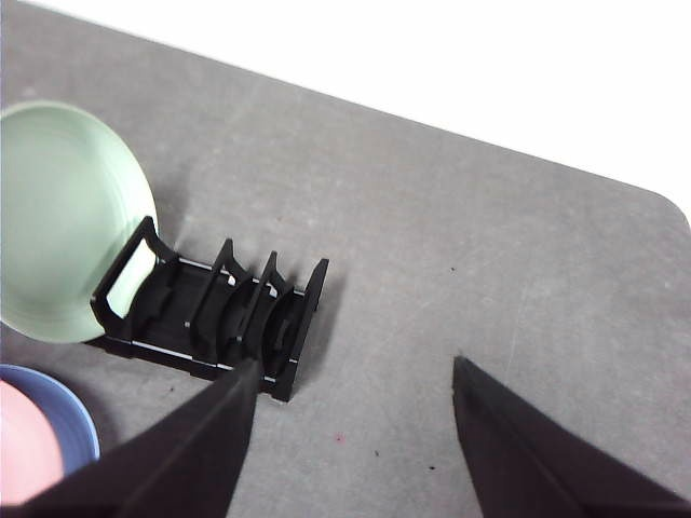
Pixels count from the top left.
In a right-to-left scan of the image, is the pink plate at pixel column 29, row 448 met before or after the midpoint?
after
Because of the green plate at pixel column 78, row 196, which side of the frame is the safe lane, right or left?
right
